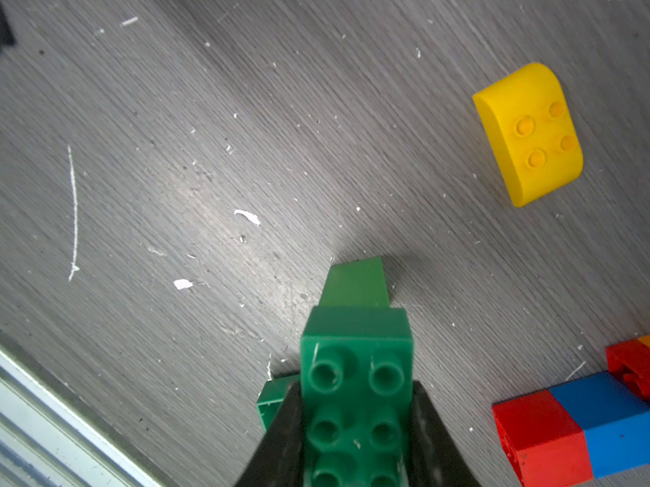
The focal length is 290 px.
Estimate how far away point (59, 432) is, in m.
0.204
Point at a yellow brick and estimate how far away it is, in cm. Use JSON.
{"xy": [522, 105], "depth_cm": 13.8}
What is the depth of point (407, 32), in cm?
15.0
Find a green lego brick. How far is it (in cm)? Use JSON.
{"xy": [355, 374], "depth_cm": 8.0}
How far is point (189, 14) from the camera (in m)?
0.152
